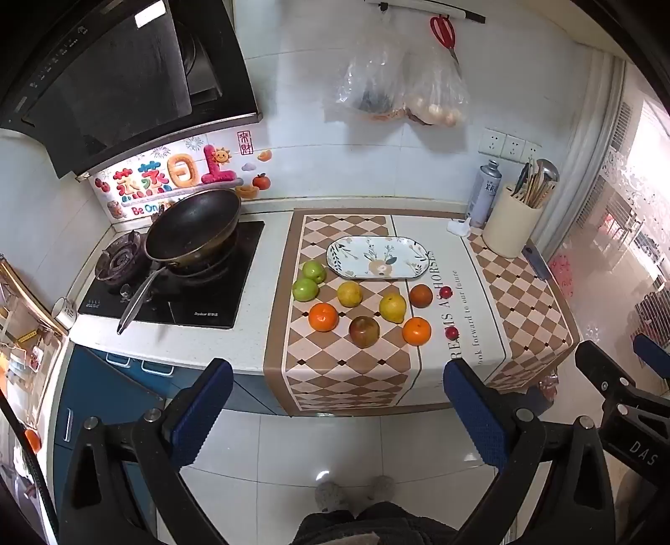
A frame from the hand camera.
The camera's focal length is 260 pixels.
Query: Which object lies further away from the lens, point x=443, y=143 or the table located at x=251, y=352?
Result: Point x=443, y=143.
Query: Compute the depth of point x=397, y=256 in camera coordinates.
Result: 694 millimetres.
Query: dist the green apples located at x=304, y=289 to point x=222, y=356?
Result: 244 millimetres.
